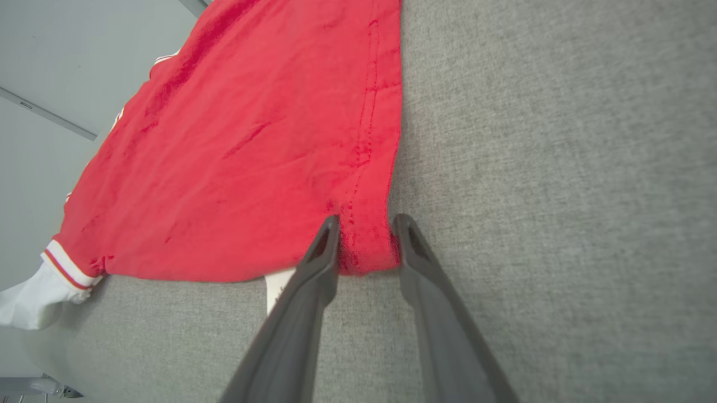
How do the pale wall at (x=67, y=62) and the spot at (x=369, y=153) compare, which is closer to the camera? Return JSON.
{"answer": "spot at (x=369, y=153)"}
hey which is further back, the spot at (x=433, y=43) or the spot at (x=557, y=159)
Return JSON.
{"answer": "spot at (x=433, y=43)"}
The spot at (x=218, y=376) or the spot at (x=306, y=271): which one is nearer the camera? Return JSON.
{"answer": "spot at (x=306, y=271)"}
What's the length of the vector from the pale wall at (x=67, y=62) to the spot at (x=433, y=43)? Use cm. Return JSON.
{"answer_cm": 118.0}
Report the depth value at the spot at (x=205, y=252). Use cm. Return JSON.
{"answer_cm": 14.9}
